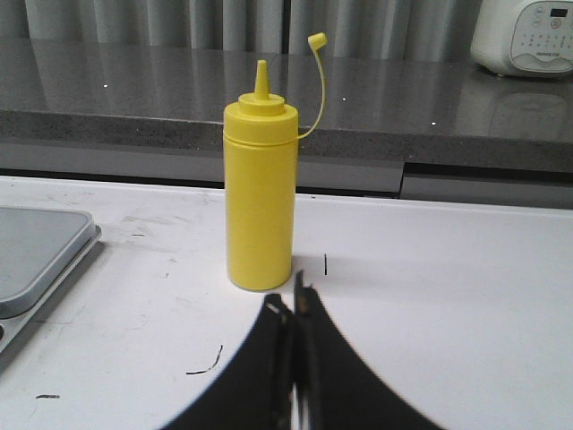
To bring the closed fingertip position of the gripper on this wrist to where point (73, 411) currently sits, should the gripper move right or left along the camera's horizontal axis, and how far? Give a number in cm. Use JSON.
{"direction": "left", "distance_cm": 14.1}

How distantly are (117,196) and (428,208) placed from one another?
403 millimetres

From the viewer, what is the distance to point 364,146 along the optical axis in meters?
0.559

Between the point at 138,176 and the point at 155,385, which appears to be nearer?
the point at 155,385

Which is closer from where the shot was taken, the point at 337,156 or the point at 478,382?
the point at 478,382

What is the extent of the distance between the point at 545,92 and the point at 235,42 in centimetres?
70.5

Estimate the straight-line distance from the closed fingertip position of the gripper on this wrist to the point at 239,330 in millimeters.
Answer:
261

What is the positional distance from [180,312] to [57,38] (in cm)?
104.4

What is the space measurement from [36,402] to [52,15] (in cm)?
110.3

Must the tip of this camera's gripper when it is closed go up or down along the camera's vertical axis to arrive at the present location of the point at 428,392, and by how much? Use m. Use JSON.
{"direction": "down", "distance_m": 0.102}

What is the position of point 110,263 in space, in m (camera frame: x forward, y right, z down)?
(0.441, -0.172, 0.059)

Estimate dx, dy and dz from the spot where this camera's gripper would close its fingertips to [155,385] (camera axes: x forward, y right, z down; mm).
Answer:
(196, -93, 96)

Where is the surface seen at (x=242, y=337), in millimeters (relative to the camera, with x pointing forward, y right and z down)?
(357, -34, 107)

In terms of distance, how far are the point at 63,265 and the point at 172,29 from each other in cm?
89.2

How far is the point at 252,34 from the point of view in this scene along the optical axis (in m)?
1.130

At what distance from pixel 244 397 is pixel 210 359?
28.6cm

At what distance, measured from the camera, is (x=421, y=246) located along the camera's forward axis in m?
0.492

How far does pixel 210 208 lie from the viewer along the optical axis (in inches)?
21.82

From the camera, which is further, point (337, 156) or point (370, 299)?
point (337, 156)

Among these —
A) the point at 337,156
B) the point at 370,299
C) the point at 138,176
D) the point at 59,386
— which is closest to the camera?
the point at 59,386

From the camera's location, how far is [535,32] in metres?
0.834

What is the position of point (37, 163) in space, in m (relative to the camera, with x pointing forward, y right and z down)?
(0.614, -0.340, -0.057)

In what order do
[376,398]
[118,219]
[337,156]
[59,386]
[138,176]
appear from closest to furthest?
[376,398] → [59,386] → [118,219] → [337,156] → [138,176]

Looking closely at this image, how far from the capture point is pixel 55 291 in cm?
39.8

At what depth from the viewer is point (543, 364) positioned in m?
0.343

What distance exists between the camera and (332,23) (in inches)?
42.79

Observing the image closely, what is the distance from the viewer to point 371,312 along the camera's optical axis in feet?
1.285
